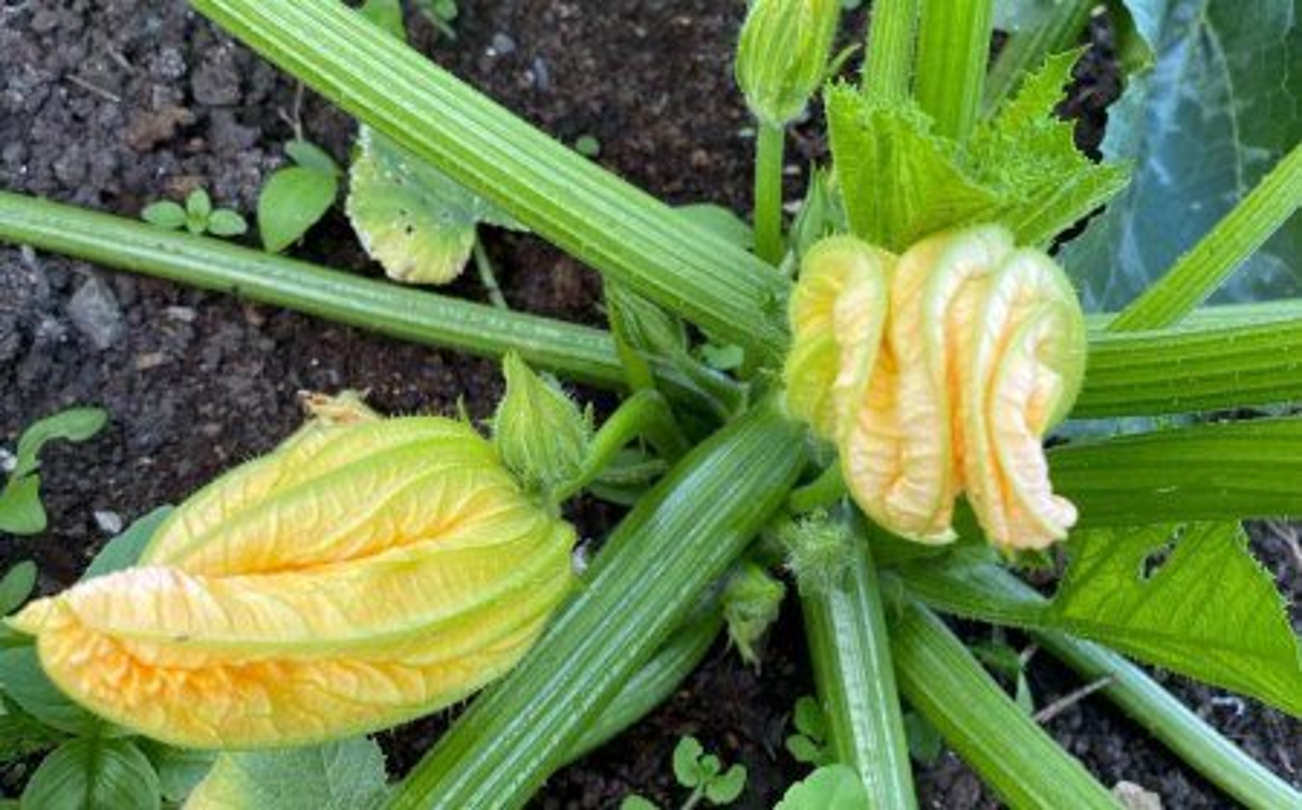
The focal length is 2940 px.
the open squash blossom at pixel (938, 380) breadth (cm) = 6.4
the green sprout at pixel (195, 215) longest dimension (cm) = 2.8
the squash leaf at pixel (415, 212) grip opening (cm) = 3.9
